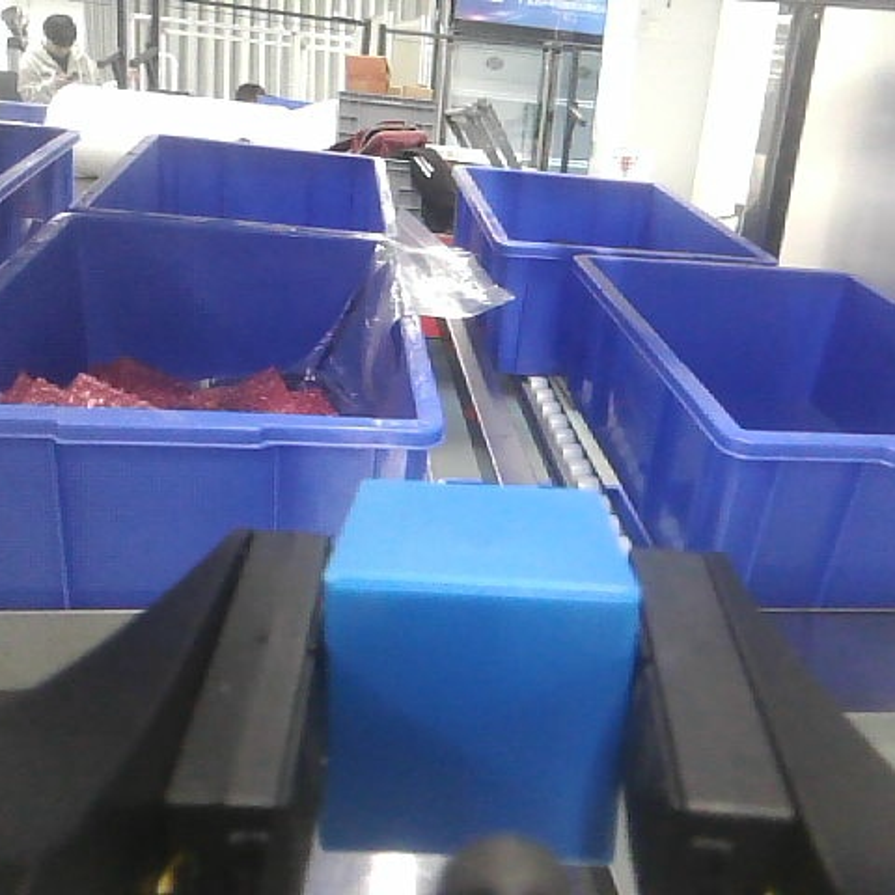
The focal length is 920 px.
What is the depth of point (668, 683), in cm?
9.0
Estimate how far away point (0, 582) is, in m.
0.627
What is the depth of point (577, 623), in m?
0.098
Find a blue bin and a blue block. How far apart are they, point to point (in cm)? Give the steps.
Blue bin: pixel (43, 508), depth ≈ 60.2 cm
Blue block: pixel (483, 605), depth ≈ 9.7 cm
Gap in the image plane ≈ 27.4 cm
Depth gap = 60.2 - 9.7 = 50.5 cm
Distance = √(gap in the image plane² + depth gap²) = √(27.4² + 50.5²) = 57.5 cm
